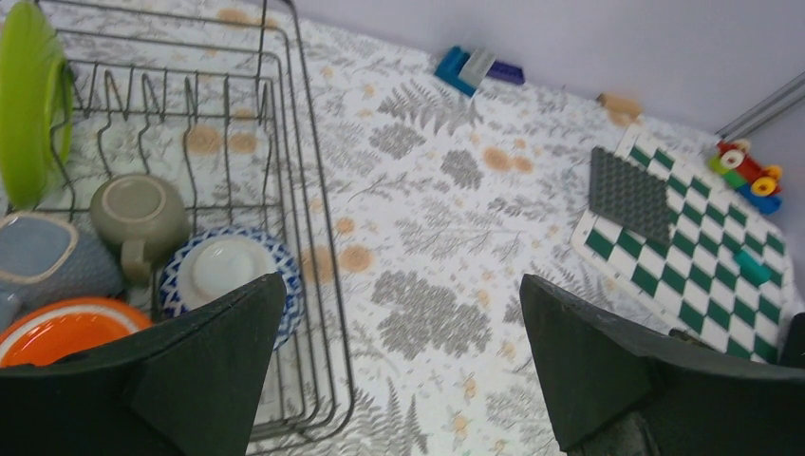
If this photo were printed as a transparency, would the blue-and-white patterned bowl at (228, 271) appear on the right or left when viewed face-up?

Left

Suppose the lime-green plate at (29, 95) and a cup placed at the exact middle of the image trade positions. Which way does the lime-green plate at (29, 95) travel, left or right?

Right

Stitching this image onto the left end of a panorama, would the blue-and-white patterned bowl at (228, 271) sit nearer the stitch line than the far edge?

No

